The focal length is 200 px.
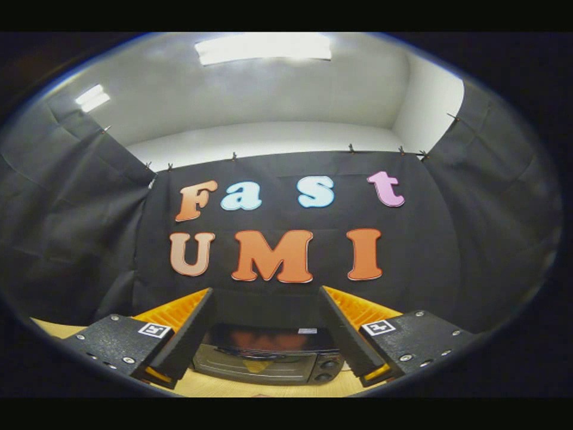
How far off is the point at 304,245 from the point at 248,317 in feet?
1.556

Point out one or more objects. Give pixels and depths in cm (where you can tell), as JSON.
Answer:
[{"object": "pale wall", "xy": [262, 140]}, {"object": "light wooden tabletop", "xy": [54, 328]}, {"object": "small square black-and-white marker tag", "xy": [154, 329], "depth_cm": 6.0}]

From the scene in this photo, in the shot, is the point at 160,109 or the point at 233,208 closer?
the point at 233,208

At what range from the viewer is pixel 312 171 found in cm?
109.6

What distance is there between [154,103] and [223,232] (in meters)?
2.063

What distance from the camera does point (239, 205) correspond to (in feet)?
3.394

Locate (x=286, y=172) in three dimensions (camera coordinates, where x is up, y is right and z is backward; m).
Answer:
(0.284, 0.001, -1.111)

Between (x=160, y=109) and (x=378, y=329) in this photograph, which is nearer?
(x=378, y=329)

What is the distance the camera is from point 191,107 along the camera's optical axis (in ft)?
5.706

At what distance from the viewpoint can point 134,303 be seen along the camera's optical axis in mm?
780

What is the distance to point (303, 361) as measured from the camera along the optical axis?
0.331m

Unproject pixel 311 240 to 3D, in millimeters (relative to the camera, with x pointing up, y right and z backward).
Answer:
(-136, 118, -907)

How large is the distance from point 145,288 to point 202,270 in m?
0.428

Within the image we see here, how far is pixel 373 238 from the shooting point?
877 millimetres

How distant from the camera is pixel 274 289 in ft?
2.708

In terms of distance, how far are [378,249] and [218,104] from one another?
2.233 metres

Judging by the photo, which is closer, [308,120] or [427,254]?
[427,254]

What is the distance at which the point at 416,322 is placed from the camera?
6.7 cm
